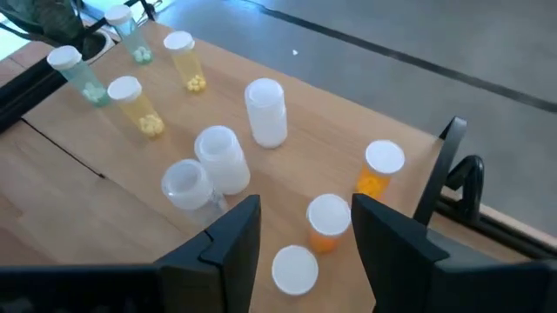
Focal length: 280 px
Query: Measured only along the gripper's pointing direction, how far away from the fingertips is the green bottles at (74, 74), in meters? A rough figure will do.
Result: 0.19
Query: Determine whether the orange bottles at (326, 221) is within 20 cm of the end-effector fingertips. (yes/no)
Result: Yes
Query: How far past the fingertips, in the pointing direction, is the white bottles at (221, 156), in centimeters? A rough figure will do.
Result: 9
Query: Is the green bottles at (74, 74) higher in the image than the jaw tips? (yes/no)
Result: Yes
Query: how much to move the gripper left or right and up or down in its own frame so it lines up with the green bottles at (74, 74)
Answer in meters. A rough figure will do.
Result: 0.22 left / 0.04 up
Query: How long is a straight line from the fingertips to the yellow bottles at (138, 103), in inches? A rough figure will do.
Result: 8
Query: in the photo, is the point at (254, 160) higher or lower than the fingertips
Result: Higher
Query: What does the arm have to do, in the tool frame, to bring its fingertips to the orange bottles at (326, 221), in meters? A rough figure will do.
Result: 0.02 right / 0.04 down / 0.05 forward
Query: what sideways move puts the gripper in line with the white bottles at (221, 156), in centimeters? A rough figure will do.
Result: 6 left
